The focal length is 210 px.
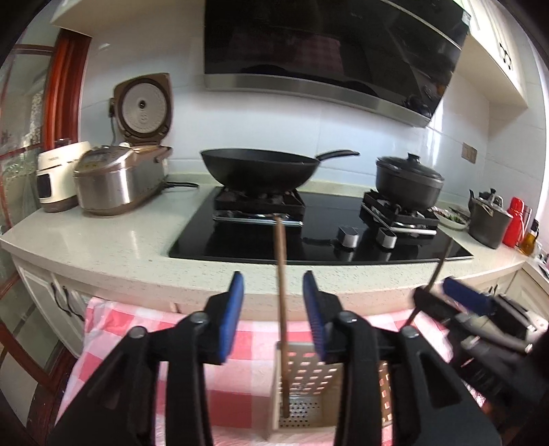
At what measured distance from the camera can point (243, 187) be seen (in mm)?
470

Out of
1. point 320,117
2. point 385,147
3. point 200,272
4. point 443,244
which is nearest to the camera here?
point 200,272

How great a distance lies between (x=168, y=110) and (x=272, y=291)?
68.4 centimetres

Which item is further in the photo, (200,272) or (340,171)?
(340,171)

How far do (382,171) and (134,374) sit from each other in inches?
25.78

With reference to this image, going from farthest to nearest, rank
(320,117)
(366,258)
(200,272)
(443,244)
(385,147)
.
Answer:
(385,147) > (320,117) > (443,244) > (366,258) > (200,272)

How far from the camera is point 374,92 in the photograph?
58.7 cm

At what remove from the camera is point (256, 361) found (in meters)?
0.277

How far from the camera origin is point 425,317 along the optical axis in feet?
1.155

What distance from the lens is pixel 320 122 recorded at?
746 millimetres

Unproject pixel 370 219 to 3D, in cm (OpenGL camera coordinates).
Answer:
(29.6, 2.1, -60.0)

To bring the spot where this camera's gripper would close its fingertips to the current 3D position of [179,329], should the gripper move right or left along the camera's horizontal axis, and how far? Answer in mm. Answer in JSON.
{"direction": "left", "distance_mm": 37}

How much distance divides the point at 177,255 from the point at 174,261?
1.3 cm

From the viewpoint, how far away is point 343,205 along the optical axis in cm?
68.6

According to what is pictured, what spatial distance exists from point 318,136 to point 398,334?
816 mm

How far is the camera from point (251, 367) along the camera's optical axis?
26.5 cm

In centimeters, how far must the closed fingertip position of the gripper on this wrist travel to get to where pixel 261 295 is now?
17.7

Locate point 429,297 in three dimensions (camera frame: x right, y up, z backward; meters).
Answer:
(0.109, -0.050, -0.113)

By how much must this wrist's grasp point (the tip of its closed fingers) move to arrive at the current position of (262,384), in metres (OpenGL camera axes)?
(-0.015, -0.191, -0.109)

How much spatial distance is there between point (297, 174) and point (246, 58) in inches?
17.41

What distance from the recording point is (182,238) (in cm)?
39.7

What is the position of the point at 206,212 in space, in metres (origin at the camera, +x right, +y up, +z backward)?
(-0.173, 0.035, -0.524)

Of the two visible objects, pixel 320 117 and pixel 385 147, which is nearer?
pixel 320 117

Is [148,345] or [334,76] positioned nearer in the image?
[148,345]

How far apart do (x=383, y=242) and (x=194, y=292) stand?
1.263ft

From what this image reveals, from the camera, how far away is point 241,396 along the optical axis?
217mm

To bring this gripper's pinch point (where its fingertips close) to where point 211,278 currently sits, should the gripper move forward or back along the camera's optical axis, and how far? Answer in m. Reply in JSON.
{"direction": "forward", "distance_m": 0.181}
